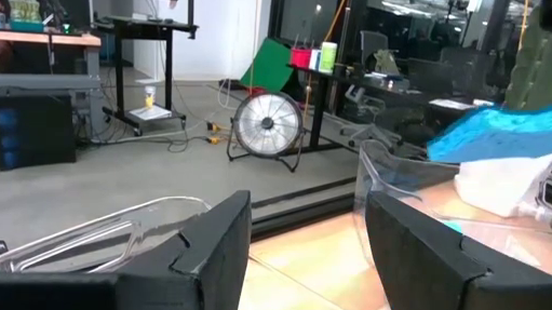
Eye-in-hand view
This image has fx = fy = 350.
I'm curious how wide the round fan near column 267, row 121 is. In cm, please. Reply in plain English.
The estimated width of the round fan near column 267, row 121 is 47.8 cm.

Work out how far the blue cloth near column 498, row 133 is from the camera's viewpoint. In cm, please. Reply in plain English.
The camera's distance to the blue cloth near column 498, row 133 comes out to 23.6 cm.

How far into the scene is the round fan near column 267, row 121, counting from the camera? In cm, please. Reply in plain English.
Seen from the camera, the round fan near column 267, row 121 lies at a depth of 240.4 cm.

